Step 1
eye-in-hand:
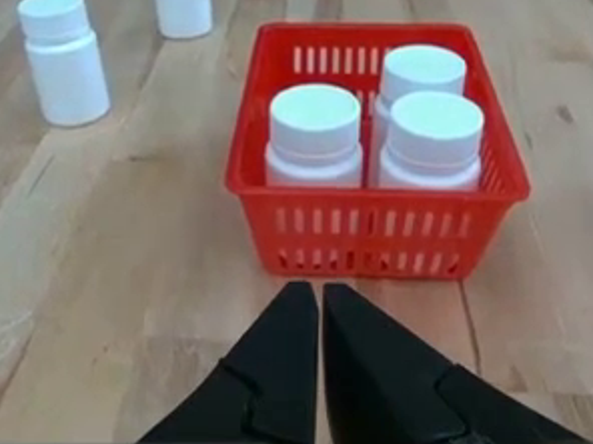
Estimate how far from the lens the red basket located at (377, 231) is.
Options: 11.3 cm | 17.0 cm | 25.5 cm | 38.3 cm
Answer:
25.5 cm
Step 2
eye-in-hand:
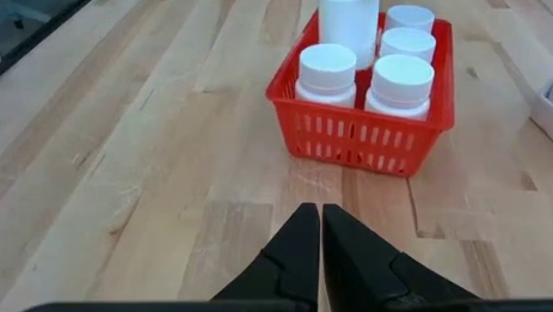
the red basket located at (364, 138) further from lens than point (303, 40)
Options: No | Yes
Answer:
No
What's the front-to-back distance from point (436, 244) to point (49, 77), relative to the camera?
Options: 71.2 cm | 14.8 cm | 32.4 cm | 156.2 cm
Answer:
14.8 cm
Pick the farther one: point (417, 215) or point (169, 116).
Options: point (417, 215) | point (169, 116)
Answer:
point (169, 116)
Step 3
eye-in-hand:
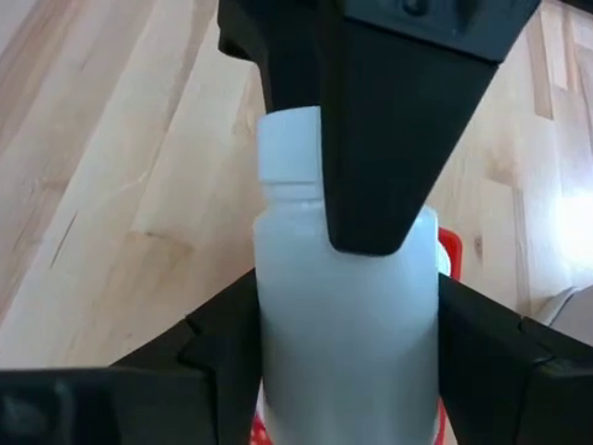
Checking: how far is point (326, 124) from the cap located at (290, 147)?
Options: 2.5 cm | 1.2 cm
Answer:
1.2 cm
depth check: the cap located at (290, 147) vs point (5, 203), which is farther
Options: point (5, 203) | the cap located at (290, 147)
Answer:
point (5, 203)
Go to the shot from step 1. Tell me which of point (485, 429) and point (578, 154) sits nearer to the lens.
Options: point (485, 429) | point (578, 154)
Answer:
point (485, 429)
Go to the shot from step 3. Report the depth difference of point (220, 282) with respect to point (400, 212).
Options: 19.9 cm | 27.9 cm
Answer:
19.9 cm
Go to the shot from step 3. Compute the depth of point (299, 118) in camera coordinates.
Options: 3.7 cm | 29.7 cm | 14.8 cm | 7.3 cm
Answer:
7.3 cm
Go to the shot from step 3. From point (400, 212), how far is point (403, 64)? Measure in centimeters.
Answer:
2.3 cm.
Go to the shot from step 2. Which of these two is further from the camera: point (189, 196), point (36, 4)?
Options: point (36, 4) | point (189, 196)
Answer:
point (36, 4)
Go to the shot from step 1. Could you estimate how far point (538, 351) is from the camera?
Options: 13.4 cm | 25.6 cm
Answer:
25.6 cm
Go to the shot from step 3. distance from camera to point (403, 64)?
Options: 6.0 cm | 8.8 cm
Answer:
6.0 cm
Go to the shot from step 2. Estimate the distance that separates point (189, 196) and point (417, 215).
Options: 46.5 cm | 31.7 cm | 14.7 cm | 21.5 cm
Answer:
14.7 cm
